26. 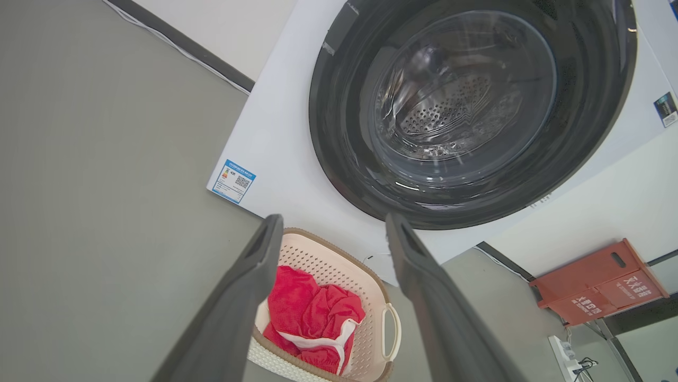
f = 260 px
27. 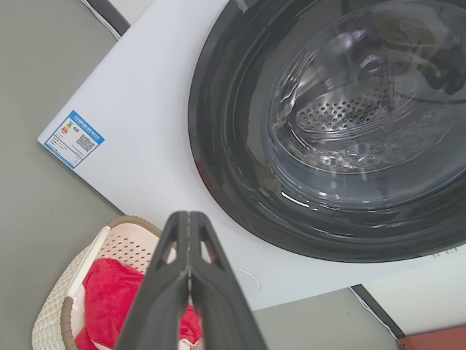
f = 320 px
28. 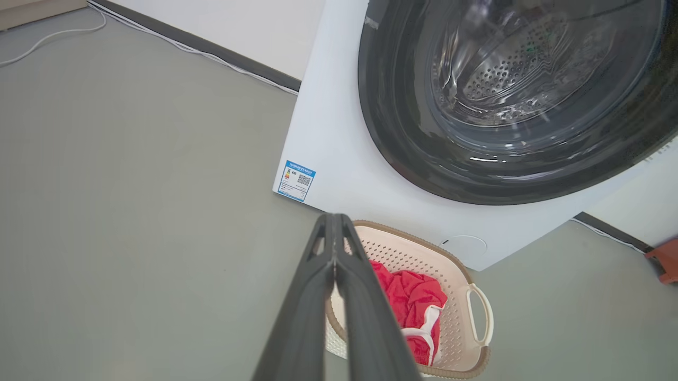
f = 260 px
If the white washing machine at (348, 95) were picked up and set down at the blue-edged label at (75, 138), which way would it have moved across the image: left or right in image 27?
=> left
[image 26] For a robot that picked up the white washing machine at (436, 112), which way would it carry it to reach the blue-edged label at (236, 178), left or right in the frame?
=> left
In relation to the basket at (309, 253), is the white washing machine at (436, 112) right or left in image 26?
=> right
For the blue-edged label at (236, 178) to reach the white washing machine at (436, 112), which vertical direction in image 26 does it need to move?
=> up
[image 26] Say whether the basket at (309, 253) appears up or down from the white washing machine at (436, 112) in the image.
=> down
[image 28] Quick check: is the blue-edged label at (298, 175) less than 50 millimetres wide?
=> no
